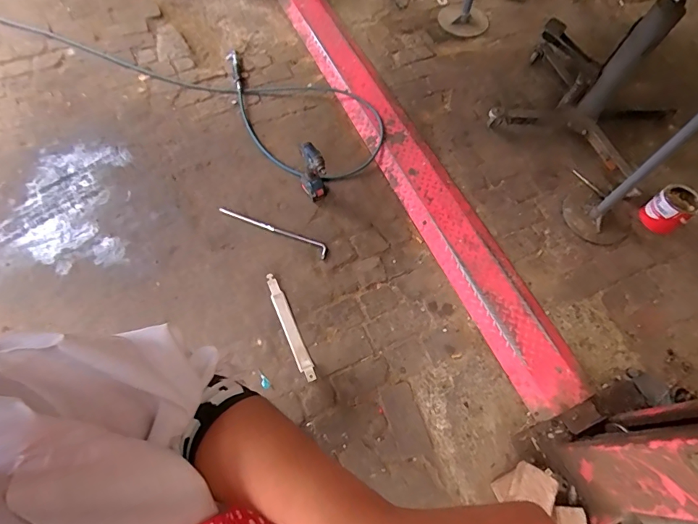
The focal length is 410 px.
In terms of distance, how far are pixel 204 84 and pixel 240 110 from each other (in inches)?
11.52

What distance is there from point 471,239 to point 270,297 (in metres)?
0.845

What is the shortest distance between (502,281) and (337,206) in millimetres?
742

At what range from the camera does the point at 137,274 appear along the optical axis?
1623mm

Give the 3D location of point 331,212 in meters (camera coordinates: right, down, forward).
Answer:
(-0.073, -0.212, 1.754)

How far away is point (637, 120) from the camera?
2.041 meters

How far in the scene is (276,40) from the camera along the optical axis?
2.291 m

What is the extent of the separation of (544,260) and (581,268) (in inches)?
5.90

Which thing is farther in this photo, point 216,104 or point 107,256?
point 216,104

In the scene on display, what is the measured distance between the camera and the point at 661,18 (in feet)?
5.056

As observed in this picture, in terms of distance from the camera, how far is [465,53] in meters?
2.224

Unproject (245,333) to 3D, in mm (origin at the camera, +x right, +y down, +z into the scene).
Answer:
(-382, 264, 1518)

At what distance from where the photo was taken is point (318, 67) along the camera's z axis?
217.0 centimetres

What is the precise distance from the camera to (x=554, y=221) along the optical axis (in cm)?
180.0

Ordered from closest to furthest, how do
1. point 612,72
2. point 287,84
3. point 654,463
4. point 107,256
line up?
point 654,463
point 107,256
point 612,72
point 287,84

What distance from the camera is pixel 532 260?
1708 mm

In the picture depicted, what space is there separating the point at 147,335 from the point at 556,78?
2.333 meters

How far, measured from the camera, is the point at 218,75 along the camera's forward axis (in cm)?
210.2

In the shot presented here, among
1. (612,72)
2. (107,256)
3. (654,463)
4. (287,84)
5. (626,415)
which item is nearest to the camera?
(654,463)

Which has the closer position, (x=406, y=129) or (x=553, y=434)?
(x=553, y=434)

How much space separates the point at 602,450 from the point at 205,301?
1.431 metres

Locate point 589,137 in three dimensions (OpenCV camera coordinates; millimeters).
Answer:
(1119, -582, 1911)

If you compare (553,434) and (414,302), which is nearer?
(553,434)
